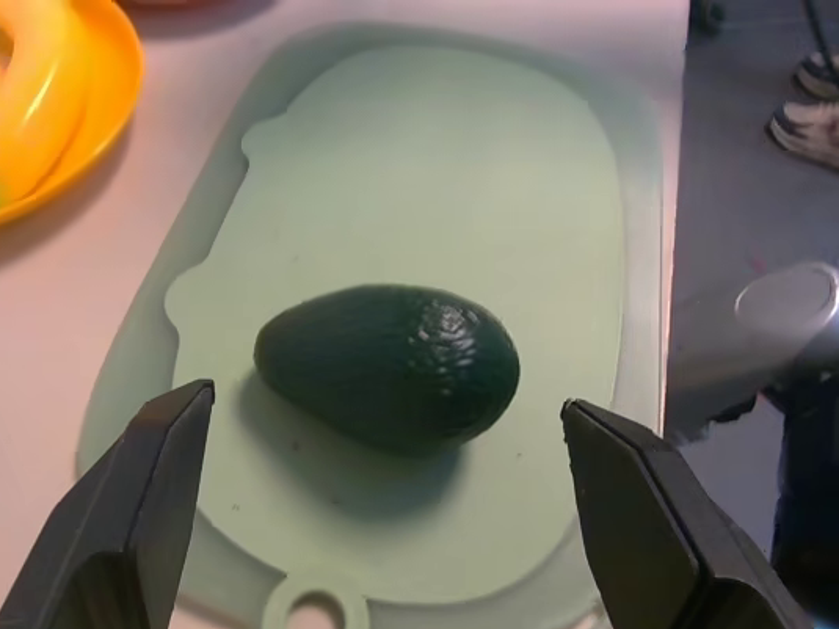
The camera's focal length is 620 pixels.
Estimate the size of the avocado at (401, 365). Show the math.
Physical size: about 8.5 cm
Endpoints: (277, 316), (506, 407)
Size in the image = sqrt((506 - 277)^2 + (407 - 316)^2) = 246 px
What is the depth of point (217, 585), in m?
0.22
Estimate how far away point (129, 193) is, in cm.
30.5
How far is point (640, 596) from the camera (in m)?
0.09
